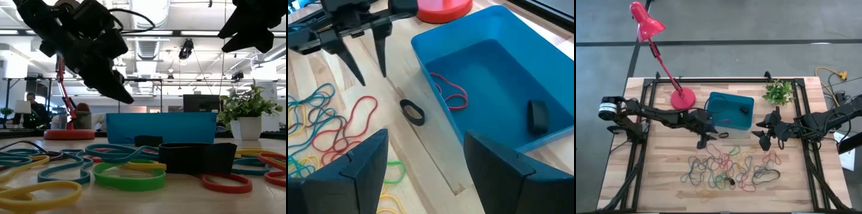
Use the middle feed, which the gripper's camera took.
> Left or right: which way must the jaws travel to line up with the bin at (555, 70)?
right
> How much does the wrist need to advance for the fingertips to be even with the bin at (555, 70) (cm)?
approximately 19.4 cm
